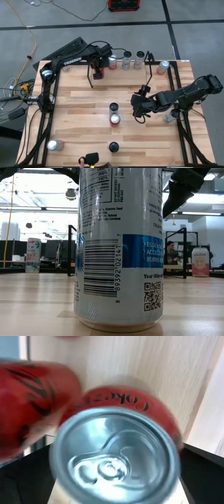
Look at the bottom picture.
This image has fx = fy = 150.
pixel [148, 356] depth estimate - 15.6 centimeters
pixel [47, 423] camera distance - 11.0 centimeters
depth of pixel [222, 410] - 20.6 centimeters
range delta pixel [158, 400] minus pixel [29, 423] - 7.7 centimeters
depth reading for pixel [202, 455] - 8.3 centimeters
